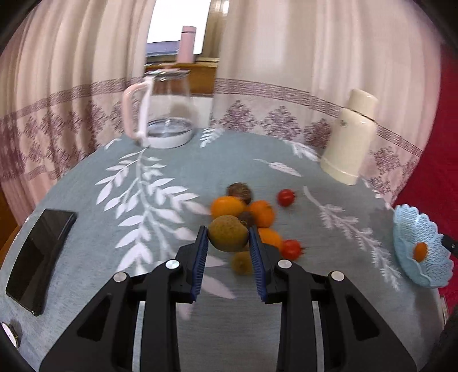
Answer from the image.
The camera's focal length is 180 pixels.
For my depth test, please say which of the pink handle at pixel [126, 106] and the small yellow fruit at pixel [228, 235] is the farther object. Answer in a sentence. Comparing how far the pink handle at pixel [126, 106] and the small yellow fruit at pixel [228, 235] are from the camera, the farther is the pink handle.
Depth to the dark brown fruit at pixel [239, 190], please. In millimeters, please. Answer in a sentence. The camera is separated from the dark brown fruit at pixel [239, 190] by 264mm.
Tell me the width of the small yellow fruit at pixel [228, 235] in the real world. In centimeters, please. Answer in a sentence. The span of the small yellow fruit at pixel [228, 235] from edge to edge is 2.7cm.
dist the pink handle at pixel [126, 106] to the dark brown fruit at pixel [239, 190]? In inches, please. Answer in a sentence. The segment joining the pink handle at pixel [126, 106] and the dark brown fruit at pixel [239, 190] has a length of 11.3in.
